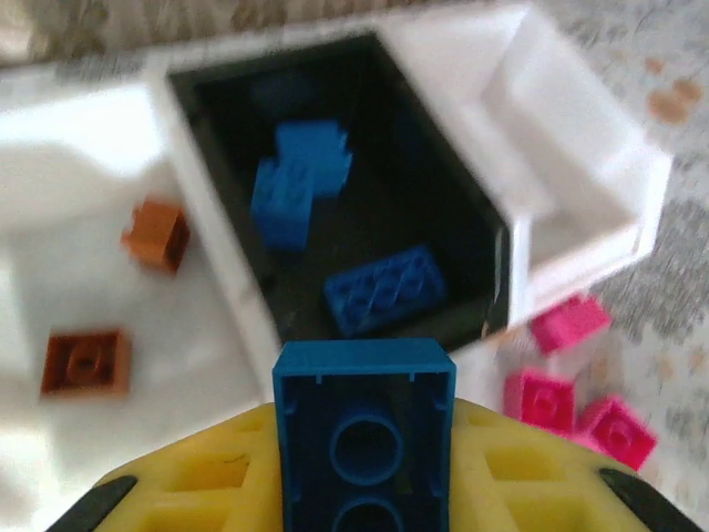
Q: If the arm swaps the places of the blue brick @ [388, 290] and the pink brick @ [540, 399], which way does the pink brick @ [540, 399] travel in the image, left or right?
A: left
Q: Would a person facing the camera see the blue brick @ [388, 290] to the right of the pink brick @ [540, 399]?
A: yes
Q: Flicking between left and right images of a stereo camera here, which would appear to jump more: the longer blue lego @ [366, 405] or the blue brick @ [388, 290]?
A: the longer blue lego
